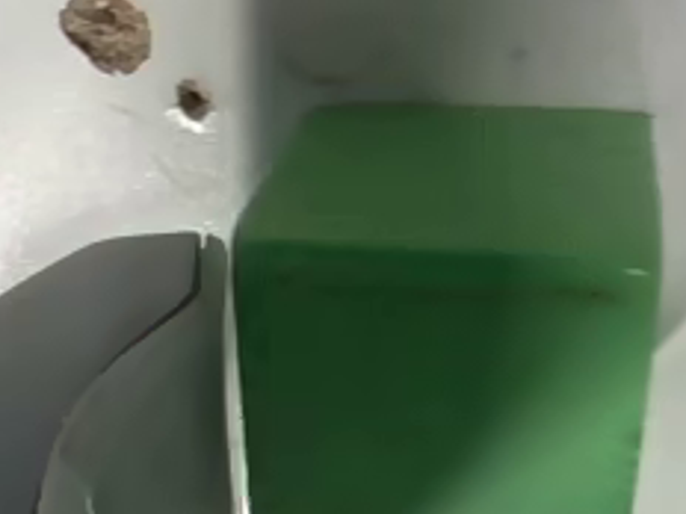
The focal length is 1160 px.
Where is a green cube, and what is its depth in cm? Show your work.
Location: (447, 341)
Endpoints: (238, 342), (651, 353)
Size in pixels = √((651 - 238)² + (353 - 342)²) = 413 px
Actual size ≈ 3.7 cm
Distance from the camera = focal length · actual size / size in pixels = 1160 · 3.7 / 413 = 10.4 cm
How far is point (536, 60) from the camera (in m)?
0.130
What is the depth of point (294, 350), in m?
0.110
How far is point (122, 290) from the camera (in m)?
0.105
